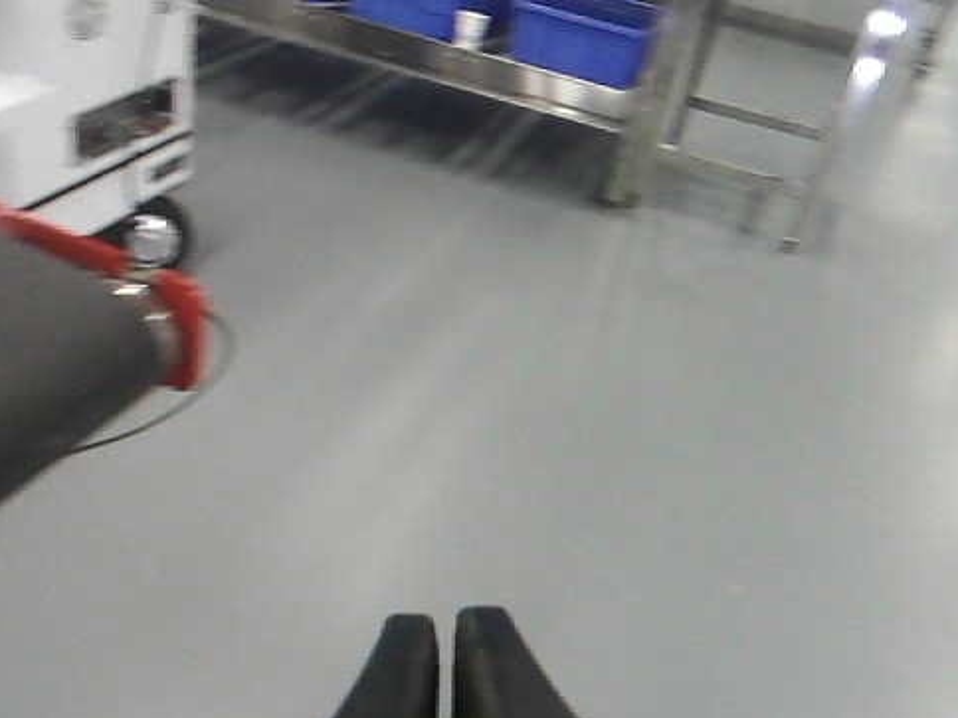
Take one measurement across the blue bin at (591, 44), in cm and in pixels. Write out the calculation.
True size ~ 36.1 cm
Edges: (511, 44), (648, 44)
Size in pixels = 648 - 511 = 137 px
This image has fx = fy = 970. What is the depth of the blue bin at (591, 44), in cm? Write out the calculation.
Depth = focal length * true size / size in pixels = 970 * 36.1 / 137 = 255.6 cm
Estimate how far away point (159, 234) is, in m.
2.110
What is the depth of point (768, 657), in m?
1.550
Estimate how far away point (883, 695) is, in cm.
152.4
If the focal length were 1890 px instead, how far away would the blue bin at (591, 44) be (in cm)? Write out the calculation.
Depth = focal length * true size / size in pixels = 1890 * 36.1 / 137 = 498.0 cm
